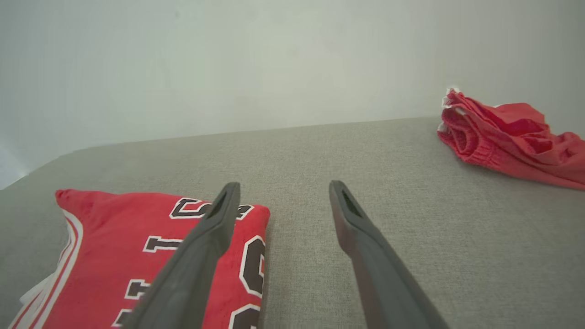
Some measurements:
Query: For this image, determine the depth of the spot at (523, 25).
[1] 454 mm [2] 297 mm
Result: 1
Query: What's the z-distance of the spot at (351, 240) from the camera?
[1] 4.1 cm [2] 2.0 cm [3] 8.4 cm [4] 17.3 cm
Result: 3
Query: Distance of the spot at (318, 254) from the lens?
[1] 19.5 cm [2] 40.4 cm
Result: 1
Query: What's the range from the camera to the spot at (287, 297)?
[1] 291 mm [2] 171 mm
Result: 2
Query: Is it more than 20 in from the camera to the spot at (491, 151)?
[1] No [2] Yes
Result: 1
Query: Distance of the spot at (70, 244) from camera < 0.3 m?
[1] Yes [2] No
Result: 1
